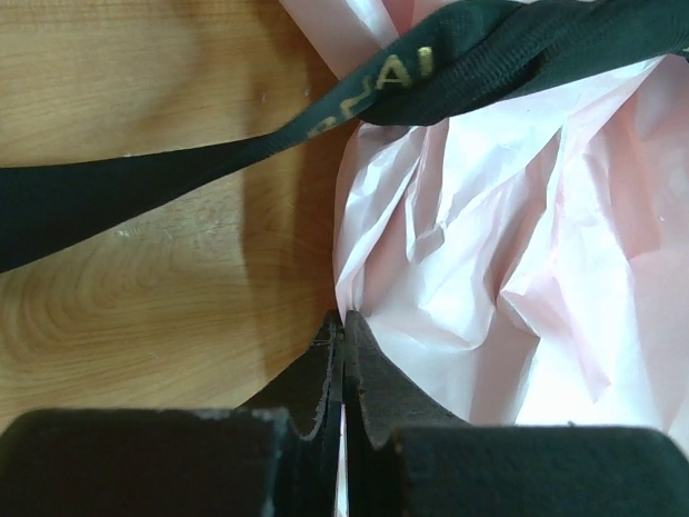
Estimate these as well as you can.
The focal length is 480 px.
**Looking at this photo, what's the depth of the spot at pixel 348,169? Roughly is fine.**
About 12 centimeters.

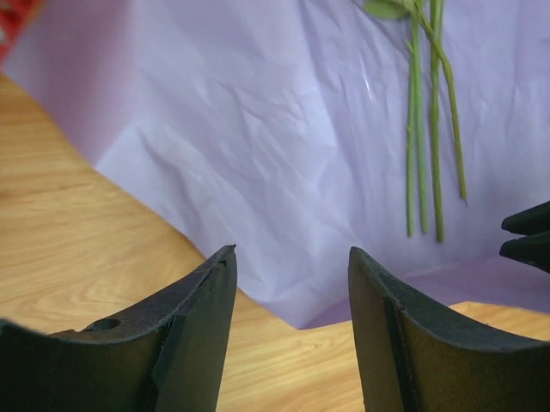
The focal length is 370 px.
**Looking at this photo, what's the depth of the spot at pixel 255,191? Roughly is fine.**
About 30 centimeters.

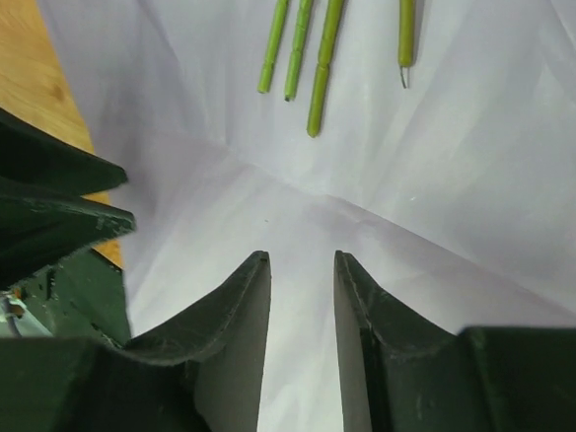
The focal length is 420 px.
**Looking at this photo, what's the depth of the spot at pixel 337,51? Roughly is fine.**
About 19 centimeters.

